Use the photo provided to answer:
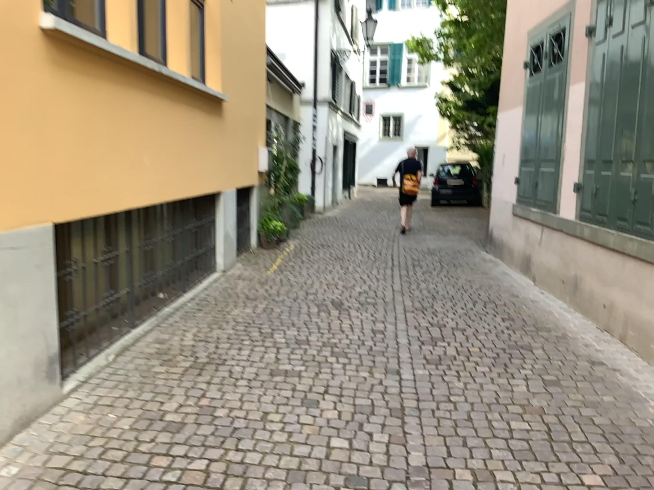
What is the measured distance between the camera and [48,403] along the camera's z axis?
116 inches

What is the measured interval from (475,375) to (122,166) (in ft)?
9.24

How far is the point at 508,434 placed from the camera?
2904 millimetres

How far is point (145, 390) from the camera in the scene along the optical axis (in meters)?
3.27

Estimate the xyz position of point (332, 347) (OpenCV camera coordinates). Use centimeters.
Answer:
(8, 78, 415)

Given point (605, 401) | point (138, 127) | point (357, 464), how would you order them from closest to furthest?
point (357, 464), point (605, 401), point (138, 127)

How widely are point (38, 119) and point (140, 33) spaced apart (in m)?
1.63

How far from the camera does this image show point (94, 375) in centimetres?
346

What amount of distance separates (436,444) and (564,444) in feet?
2.13

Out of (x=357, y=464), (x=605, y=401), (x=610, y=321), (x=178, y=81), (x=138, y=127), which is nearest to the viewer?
(x=357, y=464)

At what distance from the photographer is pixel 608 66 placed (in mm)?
4570

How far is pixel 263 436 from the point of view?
2.80m

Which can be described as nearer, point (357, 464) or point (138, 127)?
point (357, 464)

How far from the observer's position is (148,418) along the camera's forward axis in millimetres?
2936

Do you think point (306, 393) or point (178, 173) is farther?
point (178, 173)

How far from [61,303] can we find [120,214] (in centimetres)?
95

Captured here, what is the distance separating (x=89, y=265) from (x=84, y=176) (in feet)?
2.05

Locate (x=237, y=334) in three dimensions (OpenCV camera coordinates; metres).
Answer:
(-0.67, 0.71, 4.33)

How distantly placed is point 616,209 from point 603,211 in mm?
215

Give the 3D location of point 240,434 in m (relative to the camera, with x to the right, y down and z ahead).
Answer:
(-0.42, 0.98, 2.81)

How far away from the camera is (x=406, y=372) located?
3.71 meters

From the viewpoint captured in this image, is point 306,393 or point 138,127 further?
point 138,127

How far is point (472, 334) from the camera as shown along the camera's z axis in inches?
179
